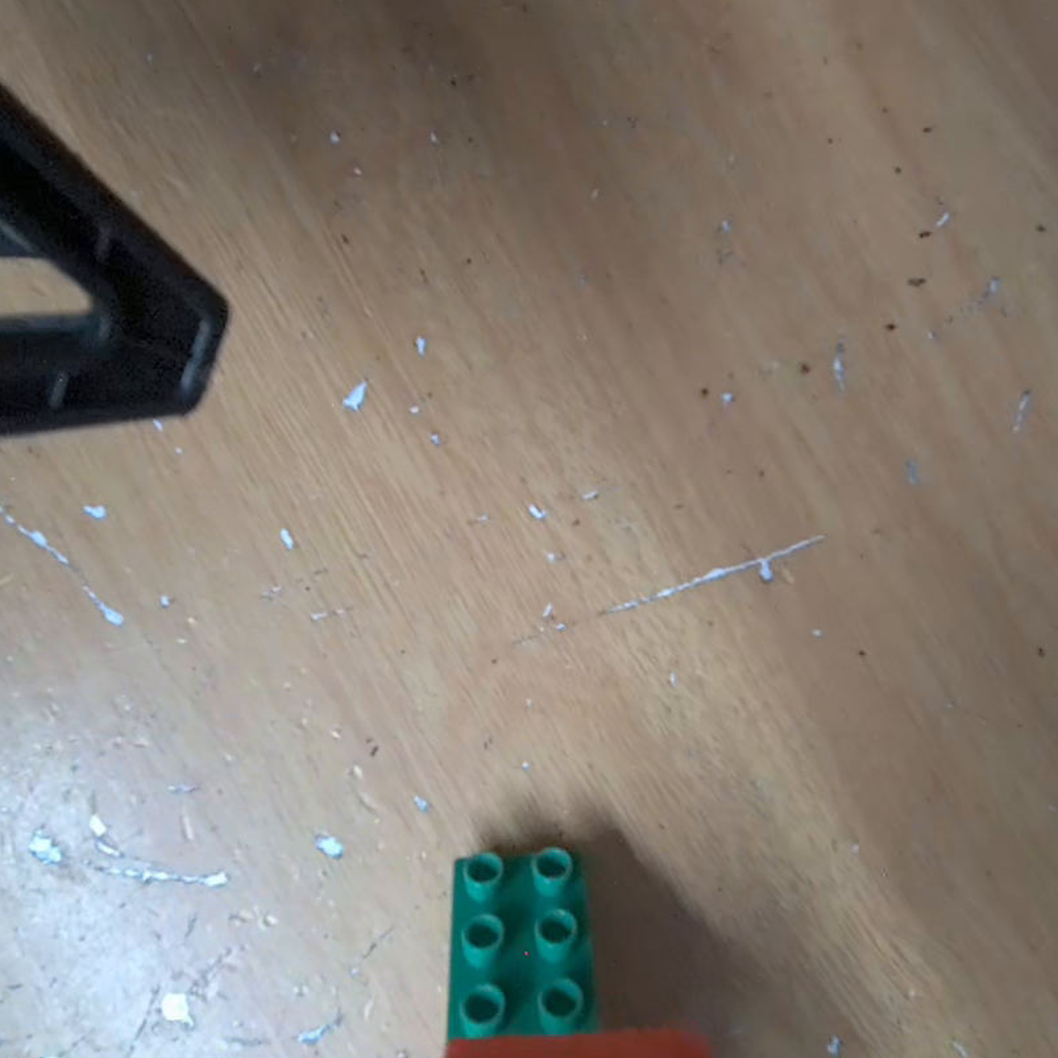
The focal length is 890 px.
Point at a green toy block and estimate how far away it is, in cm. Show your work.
Position in the image: (521, 970)
Edges: (453, 948), (591, 938)
Apparent size = √((591 − 453)² + (948 − 938)²) = 138 px
Real size ≈ 3.0 cm
Depth = focal length × real size ÷ apparent size = 890 × 3.0 ÷ 138 = 19.3 cm
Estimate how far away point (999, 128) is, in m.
0.237
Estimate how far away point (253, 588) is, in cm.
22.4
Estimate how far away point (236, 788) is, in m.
0.222
